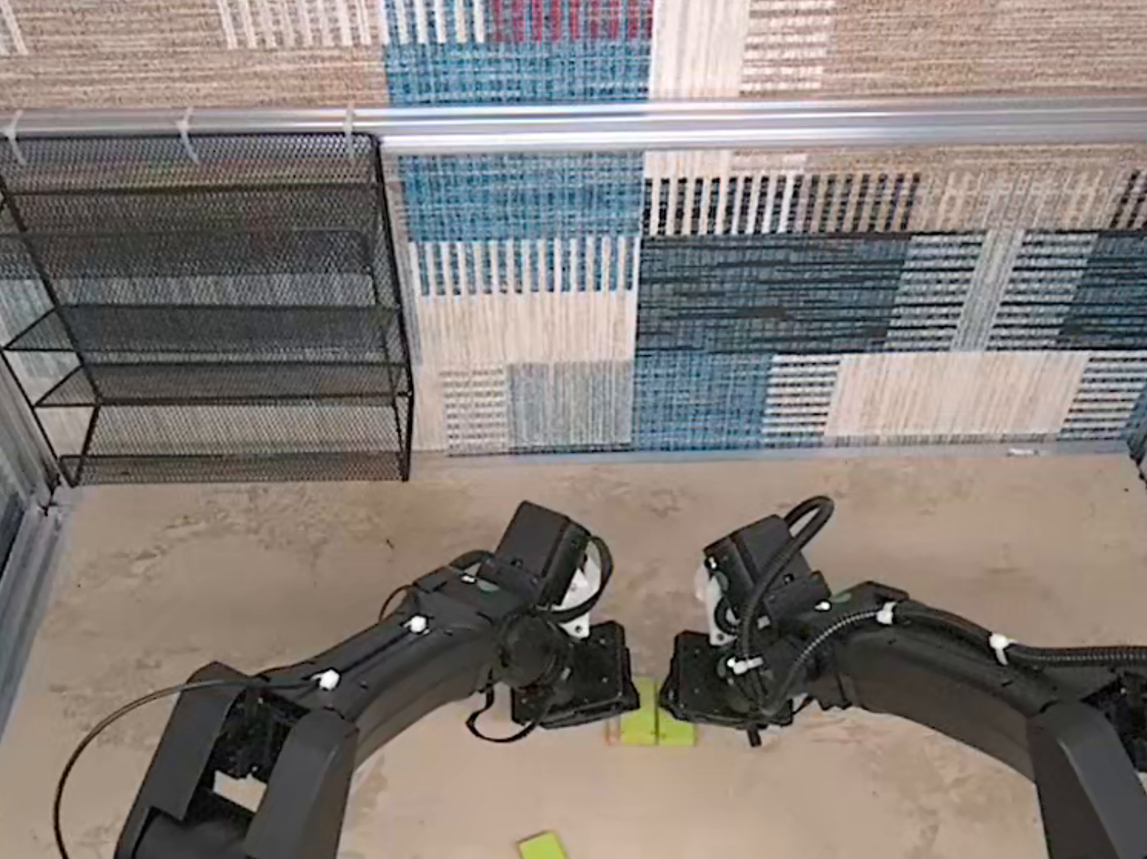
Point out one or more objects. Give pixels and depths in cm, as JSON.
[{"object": "black wire shelf rack", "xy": [171, 312], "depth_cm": 112.6}]
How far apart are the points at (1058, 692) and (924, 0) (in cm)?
59.7
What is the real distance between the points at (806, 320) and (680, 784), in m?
0.48
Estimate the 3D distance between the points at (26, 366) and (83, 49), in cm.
35.2
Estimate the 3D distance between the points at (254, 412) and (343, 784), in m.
0.73
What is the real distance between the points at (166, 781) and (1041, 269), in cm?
93.0
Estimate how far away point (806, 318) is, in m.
1.15
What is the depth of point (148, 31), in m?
0.90
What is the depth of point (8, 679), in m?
1.09
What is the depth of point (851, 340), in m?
1.17
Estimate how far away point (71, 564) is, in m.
1.16
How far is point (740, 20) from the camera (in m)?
0.91
